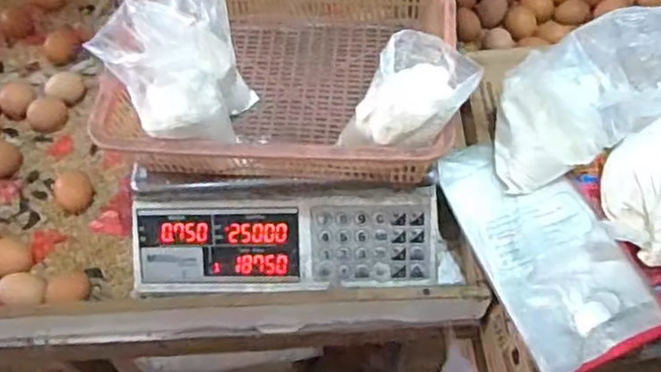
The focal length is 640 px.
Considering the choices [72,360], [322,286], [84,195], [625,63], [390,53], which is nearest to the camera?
[390,53]

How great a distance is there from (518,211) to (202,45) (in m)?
0.36

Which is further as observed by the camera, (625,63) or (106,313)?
(106,313)

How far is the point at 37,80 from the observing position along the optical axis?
2.912ft

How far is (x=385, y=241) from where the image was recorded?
686 mm

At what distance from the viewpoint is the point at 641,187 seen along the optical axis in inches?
23.20

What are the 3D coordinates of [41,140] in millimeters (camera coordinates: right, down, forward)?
(-383, -60, 848)

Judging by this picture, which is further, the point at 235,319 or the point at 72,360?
the point at 72,360

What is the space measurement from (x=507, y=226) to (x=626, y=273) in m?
0.12

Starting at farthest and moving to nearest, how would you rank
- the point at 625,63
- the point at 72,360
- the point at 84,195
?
the point at 72,360
the point at 84,195
the point at 625,63

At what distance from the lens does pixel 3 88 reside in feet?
2.85

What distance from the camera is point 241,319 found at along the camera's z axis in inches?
28.12

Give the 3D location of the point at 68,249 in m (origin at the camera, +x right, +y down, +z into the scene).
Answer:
(-0.309, 0.075, 0.760)

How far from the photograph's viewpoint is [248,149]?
57.5cm

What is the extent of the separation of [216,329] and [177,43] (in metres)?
0.33

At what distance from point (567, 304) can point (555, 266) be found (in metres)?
0.04

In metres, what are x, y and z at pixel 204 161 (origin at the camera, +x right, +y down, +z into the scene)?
(-0.130, -0.026, 0.661)

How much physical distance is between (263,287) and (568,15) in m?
0.59

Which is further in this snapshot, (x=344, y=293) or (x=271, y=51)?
(x=271, y=51)

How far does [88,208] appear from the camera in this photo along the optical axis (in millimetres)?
784

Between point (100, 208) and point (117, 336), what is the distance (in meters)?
0.16

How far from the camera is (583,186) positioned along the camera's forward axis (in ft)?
2.21

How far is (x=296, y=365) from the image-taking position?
139.3 cm
